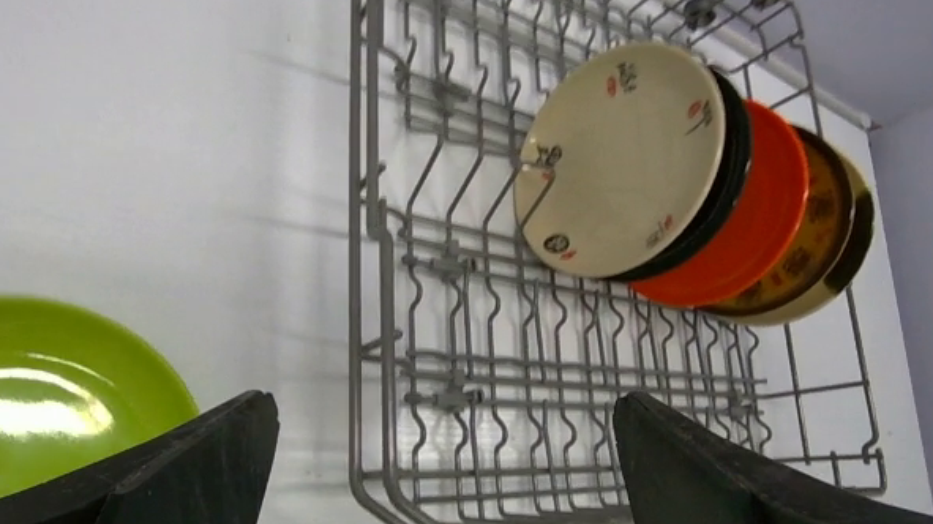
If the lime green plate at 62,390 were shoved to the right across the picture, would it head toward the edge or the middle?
the middle
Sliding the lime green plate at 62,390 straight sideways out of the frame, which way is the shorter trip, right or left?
left
